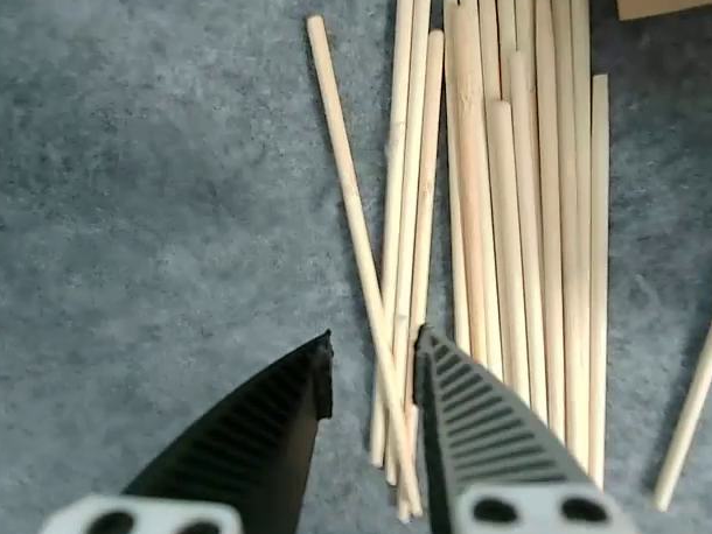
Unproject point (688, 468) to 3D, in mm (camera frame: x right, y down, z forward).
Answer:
(130, 79, 204)

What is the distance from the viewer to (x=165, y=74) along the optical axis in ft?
0.621

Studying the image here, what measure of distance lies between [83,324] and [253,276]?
0.252 ft

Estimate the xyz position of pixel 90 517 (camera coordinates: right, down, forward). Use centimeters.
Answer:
(-3.7, 3.5, 7.3)

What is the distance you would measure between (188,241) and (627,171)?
6.28 inches

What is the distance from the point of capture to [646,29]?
0.166 m

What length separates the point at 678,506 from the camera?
20.9 cm

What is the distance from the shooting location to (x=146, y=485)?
0.274 ft

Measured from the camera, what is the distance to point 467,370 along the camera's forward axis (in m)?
0.111

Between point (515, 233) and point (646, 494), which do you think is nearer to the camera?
point (515, 233)

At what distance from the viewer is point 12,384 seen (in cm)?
23.2

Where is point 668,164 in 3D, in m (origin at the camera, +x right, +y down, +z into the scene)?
(0.104, -0.034, 0.175)

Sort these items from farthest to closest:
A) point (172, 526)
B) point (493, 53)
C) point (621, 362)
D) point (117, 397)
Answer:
point (117, 397), point (621, 362), point (493, 53), point (172, 526)

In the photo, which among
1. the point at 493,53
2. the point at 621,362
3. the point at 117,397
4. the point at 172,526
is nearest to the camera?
the point at 172,526

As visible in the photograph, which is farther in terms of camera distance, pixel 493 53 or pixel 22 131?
pixel 22 131

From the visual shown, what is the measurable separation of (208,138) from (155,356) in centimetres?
9.2

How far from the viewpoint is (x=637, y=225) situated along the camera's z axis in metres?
0.181

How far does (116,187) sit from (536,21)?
0.523ft

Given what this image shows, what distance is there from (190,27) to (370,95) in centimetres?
6.7

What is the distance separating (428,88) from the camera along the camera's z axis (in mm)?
175

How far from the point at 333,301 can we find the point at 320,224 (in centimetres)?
3.0

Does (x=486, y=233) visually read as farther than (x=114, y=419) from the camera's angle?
No

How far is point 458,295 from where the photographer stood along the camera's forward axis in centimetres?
19.4
